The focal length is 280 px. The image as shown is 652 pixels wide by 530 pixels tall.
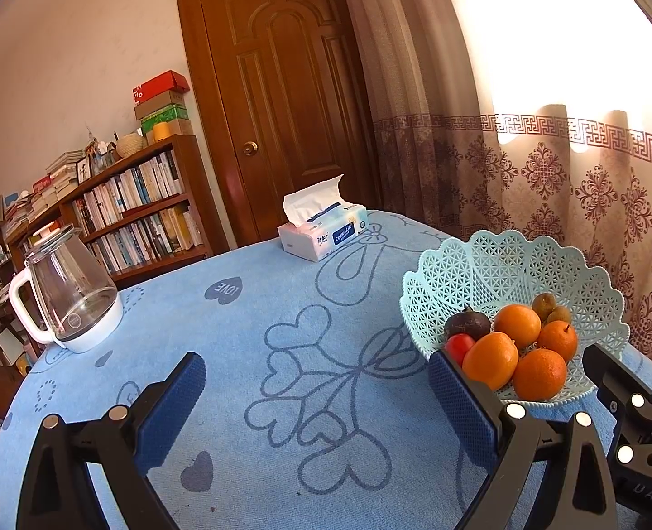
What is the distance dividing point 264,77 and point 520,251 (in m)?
1.31

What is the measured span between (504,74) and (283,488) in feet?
2.84

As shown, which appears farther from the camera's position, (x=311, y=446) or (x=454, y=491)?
(x=311, y=446)

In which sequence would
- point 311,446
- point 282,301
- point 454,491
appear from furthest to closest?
point 282,301, point 311,446, point 454,491

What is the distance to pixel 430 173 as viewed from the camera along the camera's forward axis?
0.90 m

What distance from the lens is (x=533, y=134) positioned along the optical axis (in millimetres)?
485

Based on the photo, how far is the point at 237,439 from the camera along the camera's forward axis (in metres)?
0.18

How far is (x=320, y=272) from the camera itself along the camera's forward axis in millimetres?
384

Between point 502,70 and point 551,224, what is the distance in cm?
41.9

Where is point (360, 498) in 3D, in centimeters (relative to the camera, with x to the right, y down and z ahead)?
(2.3, 14.4, 12.7)

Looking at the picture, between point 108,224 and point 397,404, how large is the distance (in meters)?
1.52

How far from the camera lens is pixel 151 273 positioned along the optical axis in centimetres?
125.9

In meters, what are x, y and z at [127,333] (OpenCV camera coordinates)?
(-0.299, 0.101, 0.333)

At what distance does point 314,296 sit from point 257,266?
155mm

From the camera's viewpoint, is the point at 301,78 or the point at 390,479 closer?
the point at 390,479

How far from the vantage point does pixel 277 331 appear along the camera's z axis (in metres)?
0.29

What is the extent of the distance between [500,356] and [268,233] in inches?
53.19

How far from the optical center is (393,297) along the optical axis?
0.996ft

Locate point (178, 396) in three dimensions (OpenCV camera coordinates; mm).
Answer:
(-52, 46, 81)

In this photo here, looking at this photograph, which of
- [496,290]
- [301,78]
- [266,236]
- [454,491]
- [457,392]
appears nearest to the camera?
[457,392]

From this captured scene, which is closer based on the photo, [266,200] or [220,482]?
[220,482]

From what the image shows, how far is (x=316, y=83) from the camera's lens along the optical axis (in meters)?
1.13

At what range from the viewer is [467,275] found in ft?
0.90
